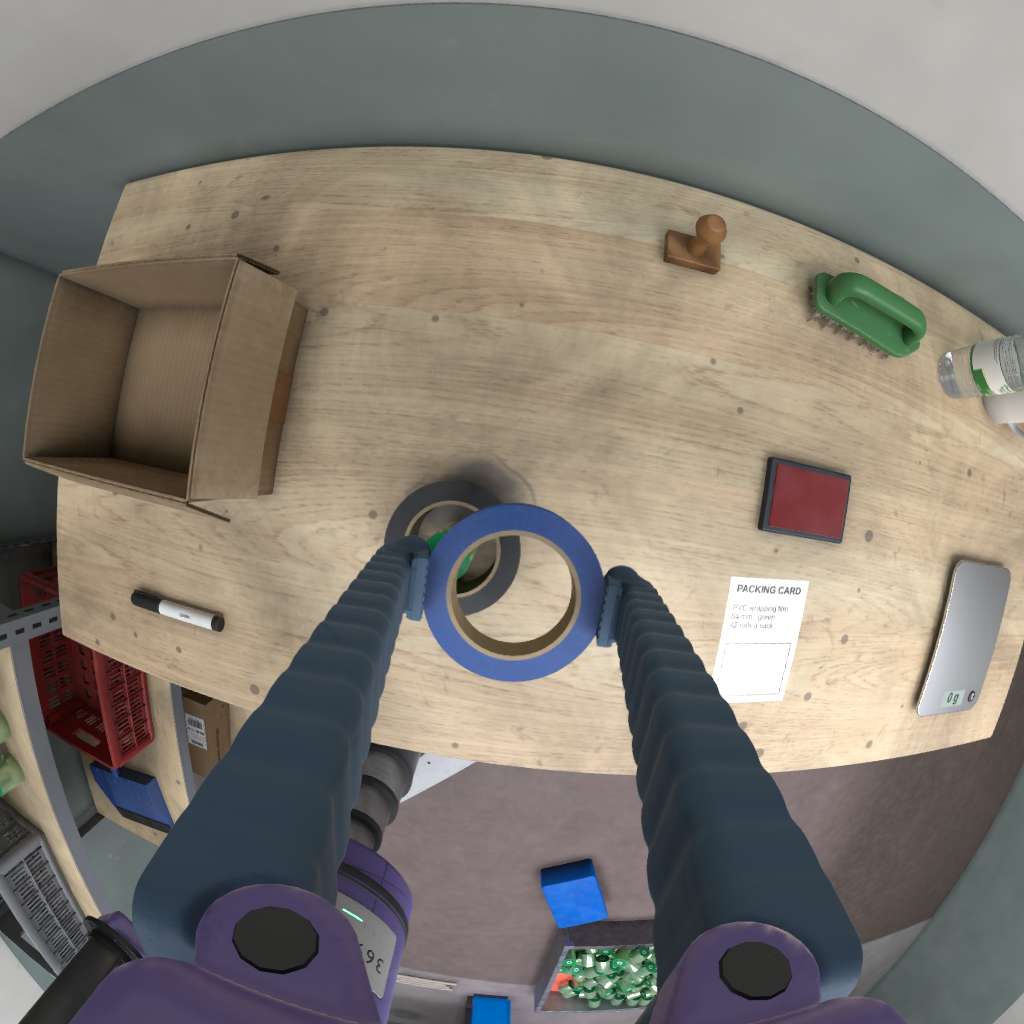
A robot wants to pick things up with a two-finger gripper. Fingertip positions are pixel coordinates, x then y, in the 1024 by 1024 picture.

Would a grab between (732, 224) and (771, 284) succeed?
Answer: No

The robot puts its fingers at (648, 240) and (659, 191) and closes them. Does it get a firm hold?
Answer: No

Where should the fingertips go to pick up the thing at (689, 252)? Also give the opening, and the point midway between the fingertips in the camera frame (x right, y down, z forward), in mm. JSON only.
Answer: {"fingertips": [[684, 209], [726, 267]], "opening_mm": 70, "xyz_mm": [181, -257, 374]}

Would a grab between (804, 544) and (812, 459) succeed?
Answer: Yes

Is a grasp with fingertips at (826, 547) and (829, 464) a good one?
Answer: Yes

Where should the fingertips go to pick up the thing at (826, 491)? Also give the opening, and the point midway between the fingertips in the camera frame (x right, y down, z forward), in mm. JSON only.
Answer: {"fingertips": [[797, 544], [810, 458]], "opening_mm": 90, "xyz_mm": [304, -11, 435]}

